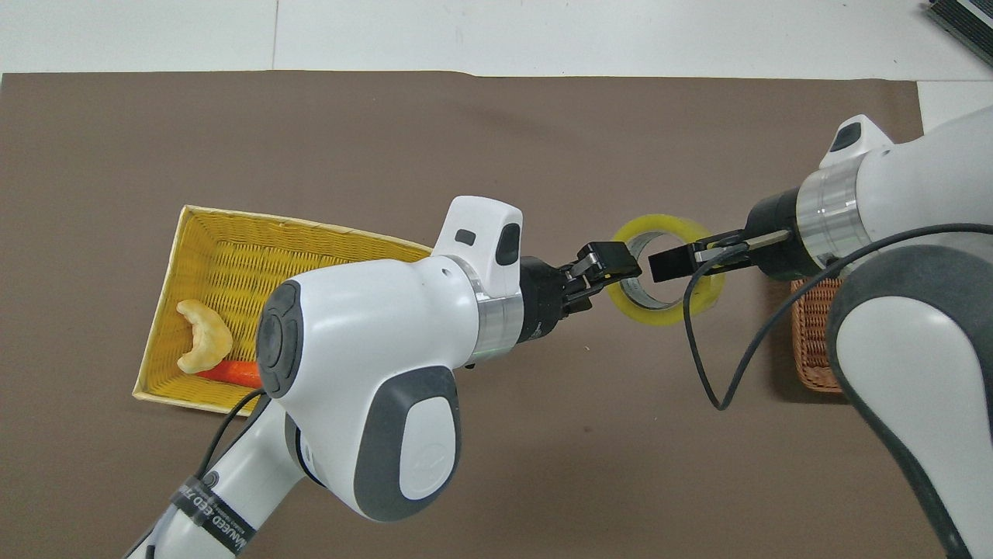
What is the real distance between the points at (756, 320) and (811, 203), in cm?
54.4
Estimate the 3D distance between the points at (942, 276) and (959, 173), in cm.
9.2
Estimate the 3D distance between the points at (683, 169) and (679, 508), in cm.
55.6
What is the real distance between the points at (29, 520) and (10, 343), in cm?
27.7
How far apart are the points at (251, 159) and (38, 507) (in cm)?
63.0
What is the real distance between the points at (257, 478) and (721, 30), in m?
1.002
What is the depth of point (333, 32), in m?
0.942
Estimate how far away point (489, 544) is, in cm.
82.2
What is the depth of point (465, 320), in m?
0.383
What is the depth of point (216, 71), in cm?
92.9
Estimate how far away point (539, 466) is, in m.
0.844
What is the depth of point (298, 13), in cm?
94.5
